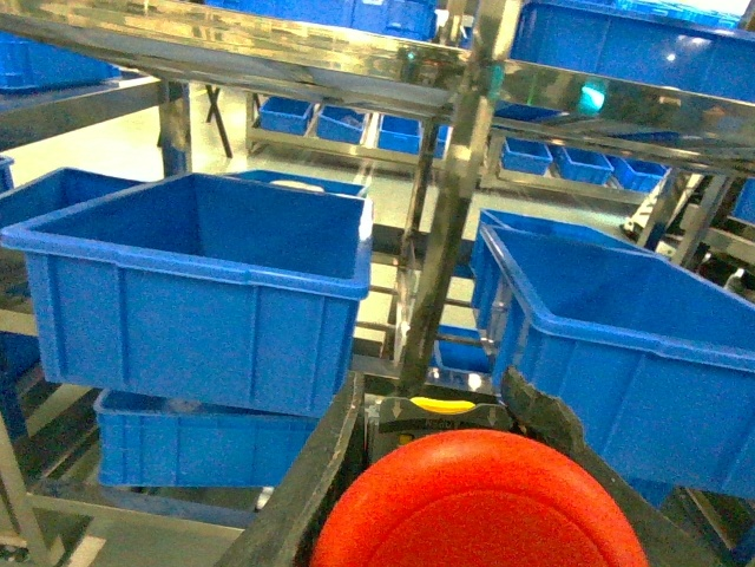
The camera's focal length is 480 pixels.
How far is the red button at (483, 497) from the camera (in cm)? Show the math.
Real size ~ 3.6 cm
Opposite edges: (340, 497), (611, 497)
Size in the image = 611 - 340 = 271 px
Distance = focal length * real size / size in the image = 480 * 3.6 / 271 = 6.4 cm
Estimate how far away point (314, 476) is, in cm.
6.6
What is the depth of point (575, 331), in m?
0.459
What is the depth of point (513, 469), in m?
0.063
